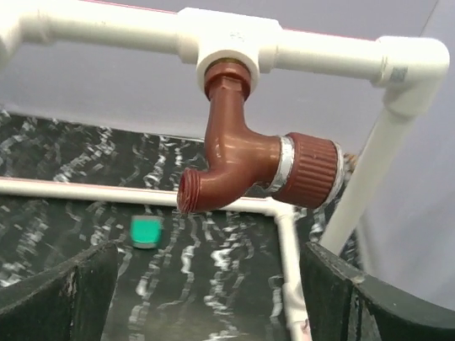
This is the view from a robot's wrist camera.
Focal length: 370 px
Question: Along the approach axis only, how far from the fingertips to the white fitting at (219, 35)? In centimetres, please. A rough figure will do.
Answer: 13 cm

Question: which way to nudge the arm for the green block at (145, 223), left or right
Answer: Left

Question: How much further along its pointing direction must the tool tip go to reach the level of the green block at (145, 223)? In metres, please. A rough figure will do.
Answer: 0.27 m

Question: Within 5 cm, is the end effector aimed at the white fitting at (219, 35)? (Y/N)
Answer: Y

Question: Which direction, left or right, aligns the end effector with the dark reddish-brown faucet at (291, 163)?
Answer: Right

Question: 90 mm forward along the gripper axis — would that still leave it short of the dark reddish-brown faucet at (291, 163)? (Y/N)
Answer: N

